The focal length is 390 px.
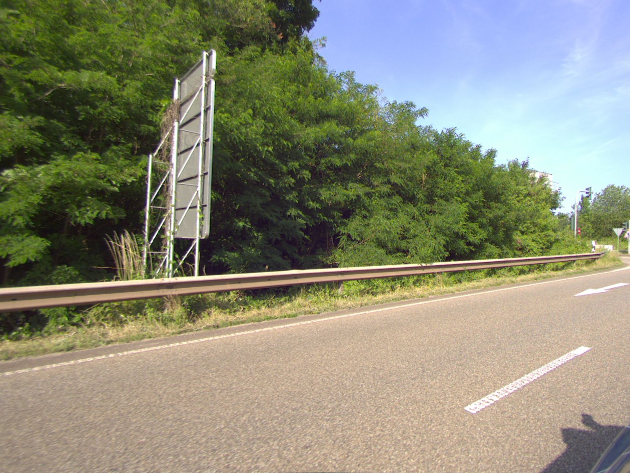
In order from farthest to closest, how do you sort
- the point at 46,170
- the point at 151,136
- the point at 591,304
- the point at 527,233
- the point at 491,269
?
1. the point at 527,233
2. the point at 491,269
3. the point at 151,136
4. the point at 591,304
5. the point at 46,170

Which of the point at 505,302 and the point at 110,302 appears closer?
the point at 110,302

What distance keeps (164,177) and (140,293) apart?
480cm

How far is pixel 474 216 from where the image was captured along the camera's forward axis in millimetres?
17962

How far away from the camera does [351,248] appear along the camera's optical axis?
1531 centimetres

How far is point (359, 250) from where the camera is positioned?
14.0m

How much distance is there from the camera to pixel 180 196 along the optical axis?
30.2 feet

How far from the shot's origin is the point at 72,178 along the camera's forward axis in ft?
27.0

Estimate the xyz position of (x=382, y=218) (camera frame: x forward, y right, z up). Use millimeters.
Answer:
(15430, 2709, 701)

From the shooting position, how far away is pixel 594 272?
1663cm

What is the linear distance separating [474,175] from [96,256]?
46.9 feet

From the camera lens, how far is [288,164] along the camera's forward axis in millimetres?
13571

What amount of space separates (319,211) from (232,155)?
15.3 feet

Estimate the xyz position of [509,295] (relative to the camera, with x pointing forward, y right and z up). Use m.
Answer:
(9.77, 4.93, -1.43)

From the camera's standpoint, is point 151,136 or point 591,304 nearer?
point 591,304

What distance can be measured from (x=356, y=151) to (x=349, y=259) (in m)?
4.41

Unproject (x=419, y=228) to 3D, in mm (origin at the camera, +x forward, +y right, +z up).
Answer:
(16121, 4347, 315)

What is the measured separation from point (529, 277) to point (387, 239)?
5219 millimetres

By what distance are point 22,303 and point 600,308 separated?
10160 millimetres

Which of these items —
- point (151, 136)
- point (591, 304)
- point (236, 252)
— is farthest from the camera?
point (236, 252)

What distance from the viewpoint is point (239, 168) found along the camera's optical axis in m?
11.8

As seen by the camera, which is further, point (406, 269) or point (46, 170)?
point (406, 269)

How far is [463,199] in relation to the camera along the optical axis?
1653 cm
